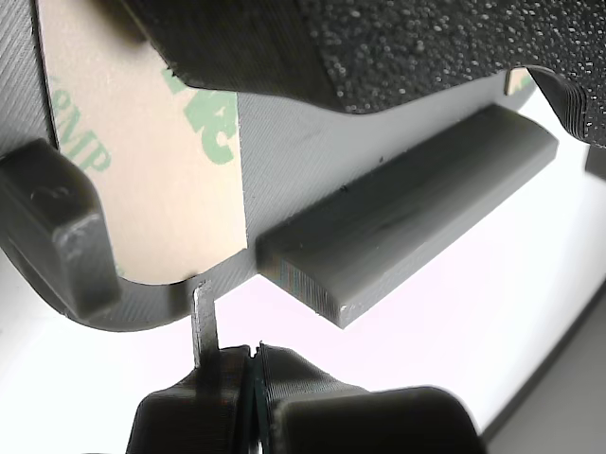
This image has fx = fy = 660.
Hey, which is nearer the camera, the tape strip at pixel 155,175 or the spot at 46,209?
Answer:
The spot at 46,209 is closer.
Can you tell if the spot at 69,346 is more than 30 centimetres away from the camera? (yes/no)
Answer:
no
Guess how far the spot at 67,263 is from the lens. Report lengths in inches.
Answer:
I'd estimate 2.5 inches.
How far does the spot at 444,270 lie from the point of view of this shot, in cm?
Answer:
31.8 centimetres, roughly.
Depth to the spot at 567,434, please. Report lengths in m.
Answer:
It's 0.728 metres away.
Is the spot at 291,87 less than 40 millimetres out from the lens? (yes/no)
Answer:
no
